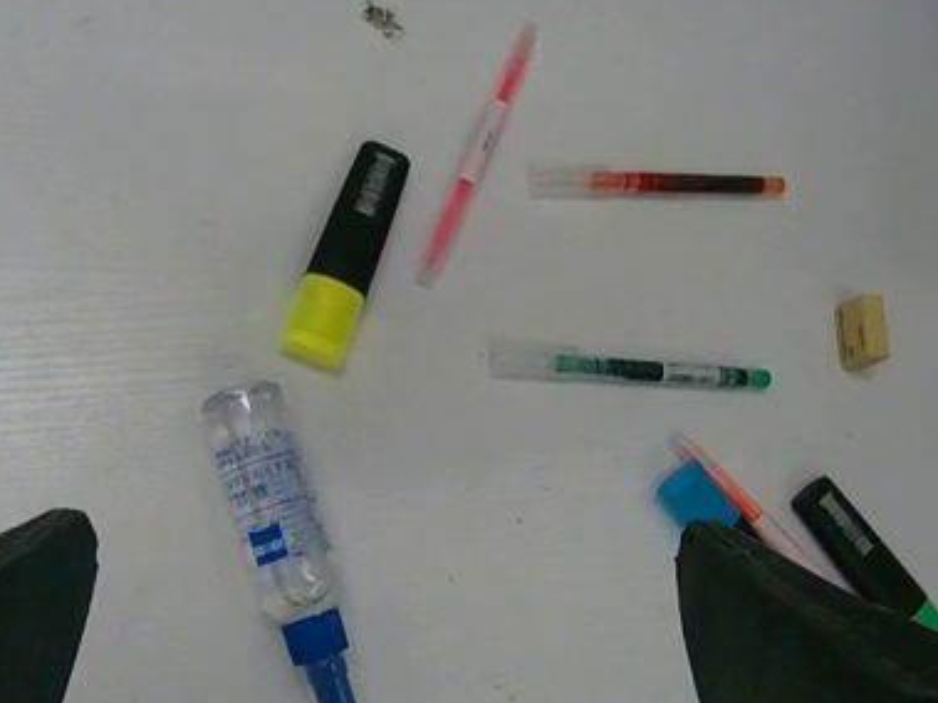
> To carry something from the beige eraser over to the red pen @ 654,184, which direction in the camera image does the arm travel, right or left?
Left
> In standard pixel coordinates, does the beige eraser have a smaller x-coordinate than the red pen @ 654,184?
No
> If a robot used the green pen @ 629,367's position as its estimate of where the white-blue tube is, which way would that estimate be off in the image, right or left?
Right
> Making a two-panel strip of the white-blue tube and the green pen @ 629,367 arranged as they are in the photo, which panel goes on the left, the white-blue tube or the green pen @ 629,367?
The white-blue tube
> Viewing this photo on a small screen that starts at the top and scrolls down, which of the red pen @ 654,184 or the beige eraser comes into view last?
The beige eraser
